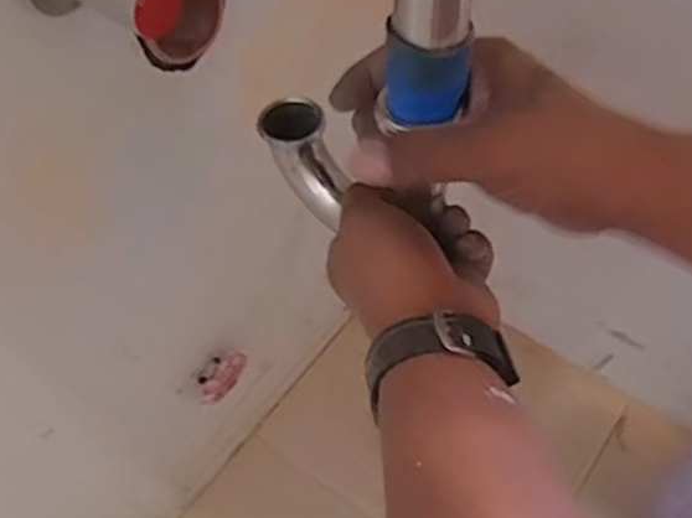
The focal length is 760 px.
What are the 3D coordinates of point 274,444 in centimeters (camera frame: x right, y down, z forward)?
(-7.4, 19.0, 79.1)

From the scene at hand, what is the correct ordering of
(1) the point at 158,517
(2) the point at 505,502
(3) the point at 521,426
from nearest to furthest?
1. (2) the point at 505,502
2. (3) the point at 521,426
3. (1) the point at 158,517

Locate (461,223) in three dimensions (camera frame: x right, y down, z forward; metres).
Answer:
(0.061, -0.019, 0.406)

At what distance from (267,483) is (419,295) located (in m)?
0.476

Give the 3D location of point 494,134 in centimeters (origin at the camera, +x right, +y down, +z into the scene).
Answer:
(6.1, -5.1, 31.4)

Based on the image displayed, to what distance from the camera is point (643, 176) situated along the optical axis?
315mm

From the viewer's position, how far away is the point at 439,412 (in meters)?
0.305

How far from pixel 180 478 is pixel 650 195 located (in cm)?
53.6

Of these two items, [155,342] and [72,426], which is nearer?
[72,426]

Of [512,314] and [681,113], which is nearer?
[681,113]

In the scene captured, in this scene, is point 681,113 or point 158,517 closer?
point 681,113

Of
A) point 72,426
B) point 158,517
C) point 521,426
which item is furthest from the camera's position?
point 158,517

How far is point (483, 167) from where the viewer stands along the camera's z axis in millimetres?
316

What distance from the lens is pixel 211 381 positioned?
2.052 feet

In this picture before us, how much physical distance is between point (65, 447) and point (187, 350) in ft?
0.410

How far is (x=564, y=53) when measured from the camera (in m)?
0.558

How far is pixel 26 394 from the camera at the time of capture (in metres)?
0.488

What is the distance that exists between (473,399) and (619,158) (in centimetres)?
11.5

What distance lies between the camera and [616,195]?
319 millimetres

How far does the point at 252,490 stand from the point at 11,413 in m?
0.335

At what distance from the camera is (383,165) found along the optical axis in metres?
0.329

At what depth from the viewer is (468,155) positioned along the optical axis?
316mm

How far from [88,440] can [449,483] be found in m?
0.351
